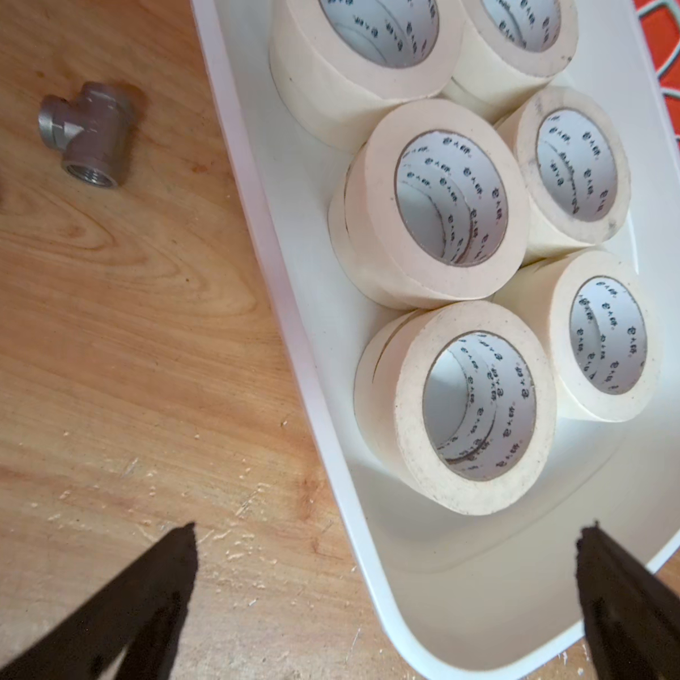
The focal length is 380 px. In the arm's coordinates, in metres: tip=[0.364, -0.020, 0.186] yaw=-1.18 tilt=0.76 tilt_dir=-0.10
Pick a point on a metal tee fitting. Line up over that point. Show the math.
Metal tee fitting: at (90, 131)
Spot straight below the gripper: (274, 459)
Error right in the image ≈ -0.109 m
Error up in the image ≈ 0.167 m
Image right, in the arm's axes = (cos(yaw), sin(yaw)) = (cos(-1.18), sin(-1.18)) = (0.381, -0.925)
Image up, in the arm's axes = (-sin(yaw), cos(yaw)) = (0.925, 0.381)
Move = error right × image right + error up × image up = -0.109 × (0.381, -0.925) + 0.167 × (0.925, 0.381) = (0.113, 0.164) m
New position = tip + move = (0.364, -0.020) + (0.113, 0.164) = (0.477, 0.144) m
Length of the move = √(0.113² + 0.164²) = 0.199 m
Lined up before the move (within 0.02 m)? 0.199 ≥ 0.02, so no
